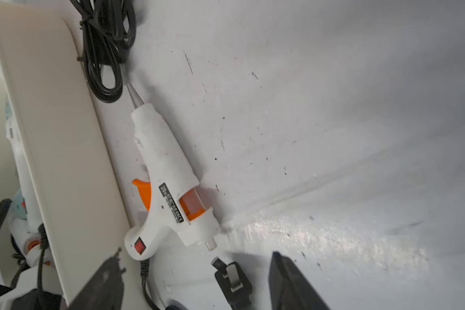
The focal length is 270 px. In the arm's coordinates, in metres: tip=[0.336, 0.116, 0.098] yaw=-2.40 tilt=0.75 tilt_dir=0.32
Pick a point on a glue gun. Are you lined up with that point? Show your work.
Glue gun: pixel (173, 205)
Spot straight below the gripper: (292, 189)
Error right in the image ≈ -0.075 m
Error up in the image ≈ -0.026 m
Image right, in the arm's axes = (cos(yaw), sin(yaw)) = (cos(-2.40), sin(-2.40)) = (-0.737, -0.675)
Image up, in the arm's axes = (-sin(yaw), cos(yaw)) = (0.675, -0.737)
Move = error right * image right + error up * image up = -0.075 * (-0.737, -0.675) + (-0.026) * (0.675, -0.737) = (0.038, 0.070) m
Target = tip + move = (0.336, 0.116) + (0.038, 0.070) = (0.374, 0.186) m
Length of the move = sqrt(0.038^2 + 0.070^2) = 0.080 m
Lined up (within 0.02 m)? 0.080 >= 0.02, so no
